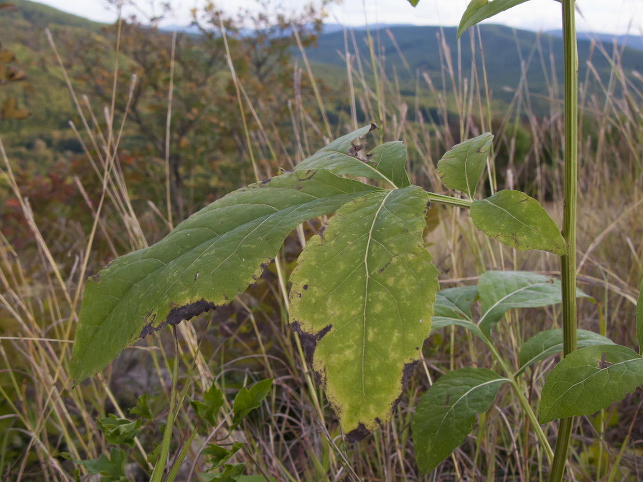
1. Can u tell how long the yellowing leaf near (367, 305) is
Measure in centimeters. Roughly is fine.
10 cm
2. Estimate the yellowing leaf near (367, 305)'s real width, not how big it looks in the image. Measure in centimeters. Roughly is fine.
6 cm
